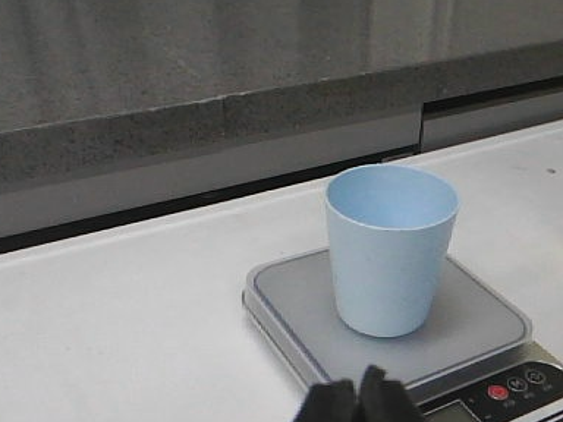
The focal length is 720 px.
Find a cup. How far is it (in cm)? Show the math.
Location: (390, 211)
Endpoints: (392, 164), (392, 336)
Span in the image = 336 - 164 = 172 px
Actual span ~ 10.3 cm
Depth = focal length * actual span / span in the image = 720 * 10.3 / 172 = 43.1 cm
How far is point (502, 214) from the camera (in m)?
0.638
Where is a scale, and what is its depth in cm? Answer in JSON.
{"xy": [502, 402], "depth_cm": 40.9}
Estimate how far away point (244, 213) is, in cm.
62.1
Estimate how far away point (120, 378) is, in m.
0.444
